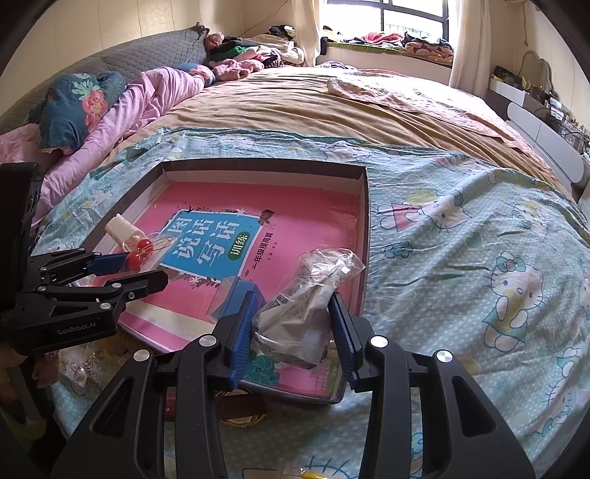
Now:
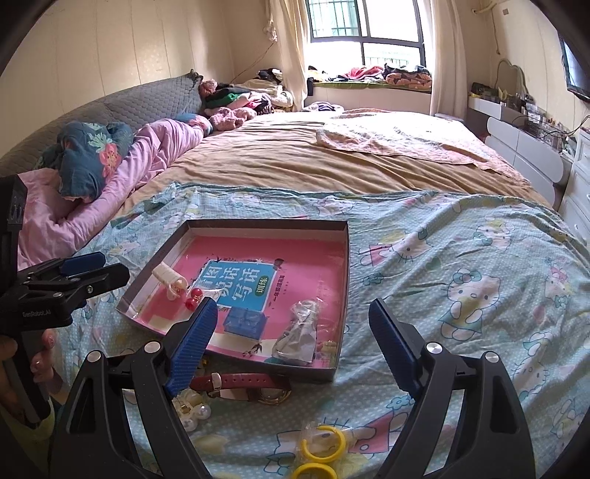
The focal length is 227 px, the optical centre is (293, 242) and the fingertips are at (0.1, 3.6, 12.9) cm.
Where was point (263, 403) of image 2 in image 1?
[226, 425]
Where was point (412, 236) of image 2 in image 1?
[446, 199]
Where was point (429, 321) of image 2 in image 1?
[470, 321]
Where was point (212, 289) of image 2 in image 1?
[174, 247]
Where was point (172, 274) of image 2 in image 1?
[128, 228]
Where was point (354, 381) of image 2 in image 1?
[363, 408]
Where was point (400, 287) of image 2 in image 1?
[436, 267]
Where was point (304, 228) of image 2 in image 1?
[306, 172]
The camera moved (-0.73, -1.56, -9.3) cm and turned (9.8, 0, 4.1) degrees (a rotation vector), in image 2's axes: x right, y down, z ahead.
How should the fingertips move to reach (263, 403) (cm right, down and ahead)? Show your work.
Same point in image 1: (226, 425)
Lens distortion: too large to triangulate
Depth by eye ≈ 18.1 cm
Right of the camera ≈ -2.9 cm
Down from the camera ≈ 16.0 cm
Offset = (right, down, depth) - fingertips = (-2.9, 16.0, 18.1) - (0.1, 3.6, 12.9) = (-3.0, 12.4, 5.2) cm
Between the fingers? no
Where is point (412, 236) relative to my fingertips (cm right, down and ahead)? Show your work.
Same point in image 1: (446, 199)
Lens distortion: too large to triangulate
Depth by eye ≈ 31.2 cm
Right of the camera ≈ 18.2 cm
Down from the camera ≈ -0.9 cm
Offset = (right, down, depth) - fingertips = (18.2, -0.9, 31.2) - (0.1, 3.6, 12.9) = (18.1, -4.5, 18.3) cm
Between the fingers? no
